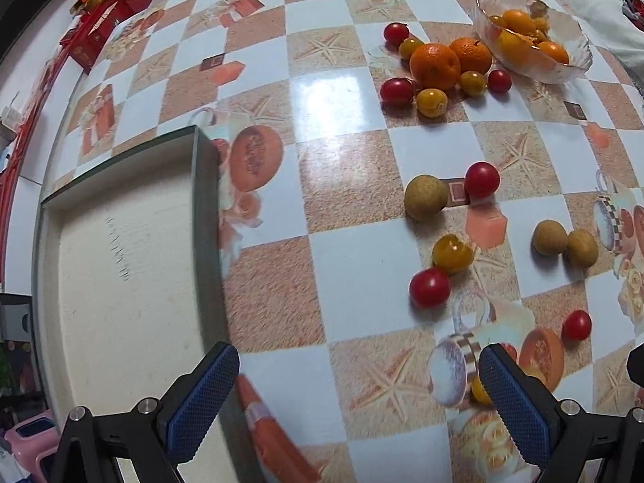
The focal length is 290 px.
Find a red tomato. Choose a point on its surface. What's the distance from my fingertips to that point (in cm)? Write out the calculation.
Where the fingertips would meet: at (356, 336), depth: about 13.1 cm
Red tomato: at (430, 284), depth: about 15.2 cm
Forward = object depth - fingertip depth = 15.2 - 13.1 = 2.1 cm
Right of the fingertips: about 4.0 cm
Down from the fingertips: about -2.2 cm
Total distance = sqrt(forward^2 + right^2 + down^2) = sqrt(2.1^2 + 4.0^2 + (-2.2)^2) = 5.0 cm
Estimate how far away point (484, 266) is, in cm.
17.1
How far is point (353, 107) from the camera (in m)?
0.189
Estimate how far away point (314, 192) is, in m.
0.180
